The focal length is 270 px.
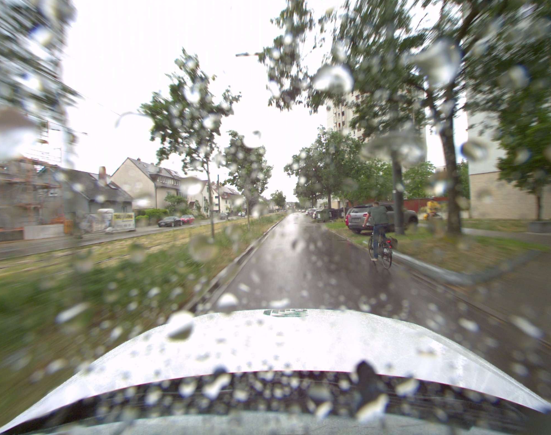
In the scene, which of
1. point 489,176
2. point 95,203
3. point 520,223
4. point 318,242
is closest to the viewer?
point 318,242

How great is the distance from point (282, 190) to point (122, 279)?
53858mm

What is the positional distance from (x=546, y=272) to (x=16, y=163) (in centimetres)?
3569

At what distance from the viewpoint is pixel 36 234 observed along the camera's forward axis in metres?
21.2

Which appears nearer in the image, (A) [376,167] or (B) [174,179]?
(A) [376,167]

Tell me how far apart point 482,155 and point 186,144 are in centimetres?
1910

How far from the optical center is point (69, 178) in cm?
3354

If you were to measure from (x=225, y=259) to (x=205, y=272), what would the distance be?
5.27ft

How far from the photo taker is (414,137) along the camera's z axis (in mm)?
9391

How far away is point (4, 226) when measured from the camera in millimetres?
23877

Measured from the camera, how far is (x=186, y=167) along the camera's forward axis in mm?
8438

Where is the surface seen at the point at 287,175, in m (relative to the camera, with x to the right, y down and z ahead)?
(1.50, -5.14, 32.68)

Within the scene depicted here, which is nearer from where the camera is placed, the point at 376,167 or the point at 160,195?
the point at 376,167

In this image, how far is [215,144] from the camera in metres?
9.11

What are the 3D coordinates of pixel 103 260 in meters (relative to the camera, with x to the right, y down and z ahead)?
(-6.34, 1.55, 10.16)

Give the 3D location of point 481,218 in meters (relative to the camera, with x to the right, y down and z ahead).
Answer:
(12.89, 0.07, 16.57)

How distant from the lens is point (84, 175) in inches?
1479

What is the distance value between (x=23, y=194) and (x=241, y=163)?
20.2m

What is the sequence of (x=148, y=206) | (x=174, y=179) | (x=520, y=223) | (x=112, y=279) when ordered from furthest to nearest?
1. (x=174, y=179)
2. (x=148, y=206)
3. (x=520, y=223)
4. (x=112, y=279)

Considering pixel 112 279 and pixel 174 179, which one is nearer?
pixel 112 279

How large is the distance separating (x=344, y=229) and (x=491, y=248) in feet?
37.9

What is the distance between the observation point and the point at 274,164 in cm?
2170

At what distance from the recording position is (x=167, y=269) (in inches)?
199
